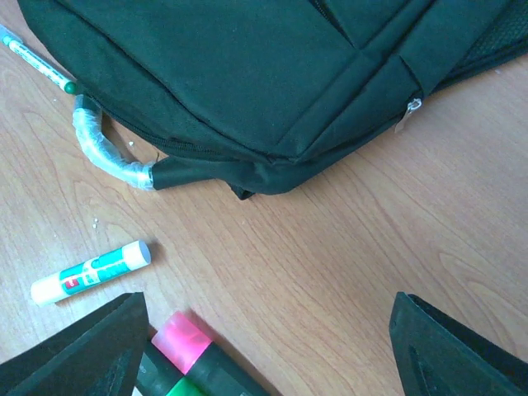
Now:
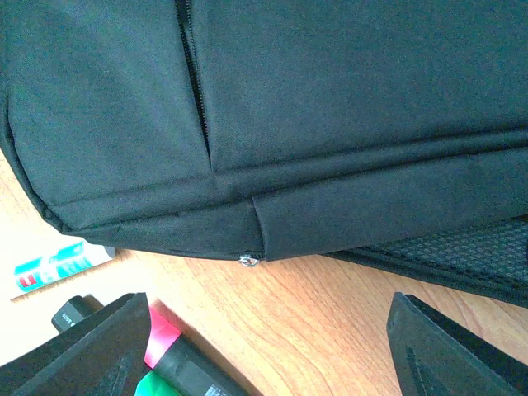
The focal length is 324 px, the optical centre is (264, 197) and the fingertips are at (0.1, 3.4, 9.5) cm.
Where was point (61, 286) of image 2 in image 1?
[101, 290]
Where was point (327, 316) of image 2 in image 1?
[354, 327]
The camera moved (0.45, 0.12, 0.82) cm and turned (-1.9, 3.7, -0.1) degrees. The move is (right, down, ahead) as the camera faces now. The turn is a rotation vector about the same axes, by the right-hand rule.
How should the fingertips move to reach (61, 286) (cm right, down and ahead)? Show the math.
Same point in image 1: (101, 290)
Lens distortion: too large to triangulate
Depth ≈ 22.7 cm
Right of the camera ≈ -14.4 cm
Down from the camera ≈ 6.3 cm
Offset = (right, down, depth) - fingertips = (-14.4, 6.3, 22.7) - (0.1, 3.4, 9.5) = (-14.5, 2.9, 13.2) cm
Would the fingertips close on that exact spot? no
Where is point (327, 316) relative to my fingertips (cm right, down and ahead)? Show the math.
Same point in image 1: (354, 327)
Lens distortion: small
Corrected for the turn = (354, 327) rotated by (1.9, -3.7, 0.1) degrees = (331, 313)
Parallax in x = 331 - 327 = 4 px, too small to triangulate
Depth ≈ 21.9 cm
Right of the camera = (x - centre x) * depth / focal length = (327 - 264) * 21.9 / 324 = 4.3 cm
Down from the camera = (y - centre y) * depth / focal length = (316 - 197) * 21.9 / 324 = 8.0 cm
Offset = (right, down, depth) - fingertips = (4.3, 8.0, 21.9) - (0.1, 3.4, 9.5) = (4.2, 4.6, 12.4) cm
Would the fingertips close on that exact spot? no
